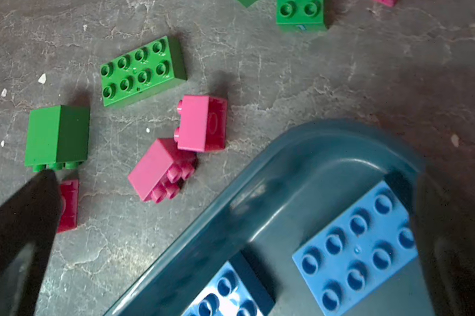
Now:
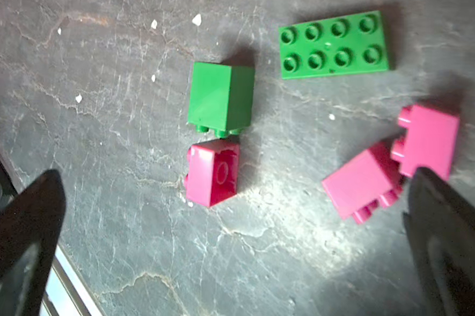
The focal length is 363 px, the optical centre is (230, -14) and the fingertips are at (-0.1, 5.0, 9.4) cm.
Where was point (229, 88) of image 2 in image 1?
[59, 125]
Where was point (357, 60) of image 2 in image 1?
[153, 75]
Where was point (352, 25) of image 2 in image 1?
[149, 50]
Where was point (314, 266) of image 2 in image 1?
[139, 264]
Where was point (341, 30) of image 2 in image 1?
[141, 56]
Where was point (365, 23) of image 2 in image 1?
[156, 46]
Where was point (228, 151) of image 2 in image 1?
[66, 187]
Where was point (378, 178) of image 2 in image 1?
[165, 158]
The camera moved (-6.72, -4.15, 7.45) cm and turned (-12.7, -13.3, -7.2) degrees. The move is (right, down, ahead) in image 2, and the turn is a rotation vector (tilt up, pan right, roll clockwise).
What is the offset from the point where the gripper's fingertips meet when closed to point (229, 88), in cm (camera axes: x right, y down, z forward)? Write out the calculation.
Same point in image 1: (59, 125)
Lens distortion: small
Corrected for the turn = (59, 125) rotated by (12.7, 13.3, 7.2) degrees = (150, 17)
Shift in x = 150 - 229 = -79 px
Pixels from centre = 150 - 230 = -80 px
Depth = (focal length × move right - pixels from centre × move ahead) / shift = (363 × (-6.72) - (-80) × 7.45) / (-79) = (-2439.36 - (-596)) / (-79) = -1843.36 / (-79) = 23.3 cm
Right of the camera ≈ 0.0 cm
Down from the camera ≈ 6.2 cm
From the fingertips = (right, down, depth) - fingertips = (0.0, 6.2, 23.3) - (-0.1, 5.0, 9.4) = (0.1, 1.2, 13.9) cm
Would closing now pinch that exact spot? no
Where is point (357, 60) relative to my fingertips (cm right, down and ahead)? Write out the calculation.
Same point in image 1: (153, 75)
Lens distortion: small
Corrected for the turn = (153, 75) rotated by (12.7, 13.3, 7.2) degrees = (234, -13)
Shift in x = 234 - 357 = -123 px
Pixels from centre = 234 - 230 = 4 px
Depth = (focal length × move right - pixels from centre × move ahead) / shift = (363 × (-6.72) - 4 × 7.45) / (-123) = (-2439.36 - 29.8) / (-123) = -2469.16 / (-123) = 20.1 cm
Right of the camera ≈ 7.1 cm
Down from the camera ≈ 3.9 cm
From the fingertips = (right, down, depth) - fingertips = (7.1, 3.9, 20.1) - (-0.1, 5.0, 9.4) = (7.2, -1.1, 10.7) cm
Would closing now pinch that exact spot? no
